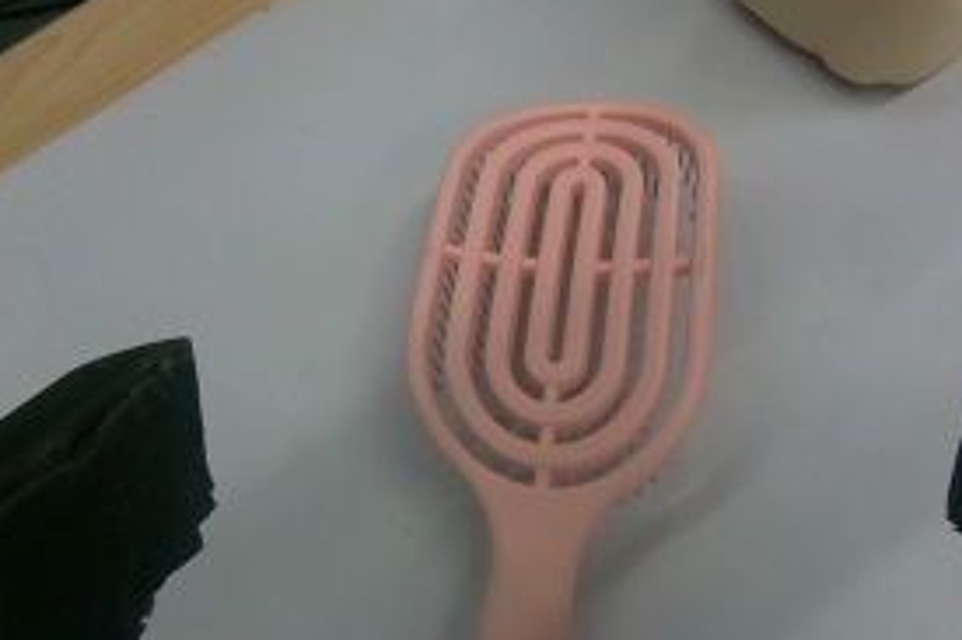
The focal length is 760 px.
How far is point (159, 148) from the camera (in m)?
0.277
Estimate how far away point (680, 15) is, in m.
0.258
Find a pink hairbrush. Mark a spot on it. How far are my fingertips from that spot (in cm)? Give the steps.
Where the fingertips would meet: pixel (572, 393), depth ≈ 11.4 cm
Pink hairbrush: pixel (561, 323), depth ≈ 18.9 cm
Forward = object depth − fingertip depth = 18.9 − 11.4 = 7.5 cm
Right of the fingertips ≈ 0.4 cm
Down from the fingertips ≈ -1.2 cm
Straight-line distance = √(forward² + right² + down²) = √(7.5² + 0.4² + (-1.2)²) = 7.6 cm
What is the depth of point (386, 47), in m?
0.277
